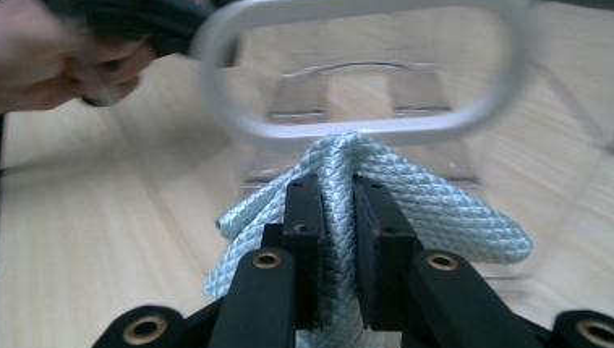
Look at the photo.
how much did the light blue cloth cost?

can't tell from the photo

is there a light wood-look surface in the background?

yes, there is

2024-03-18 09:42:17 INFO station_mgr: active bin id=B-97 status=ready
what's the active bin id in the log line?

B-97

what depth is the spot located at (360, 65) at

0.356 m

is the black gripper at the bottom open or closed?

closed, pinching the cloth

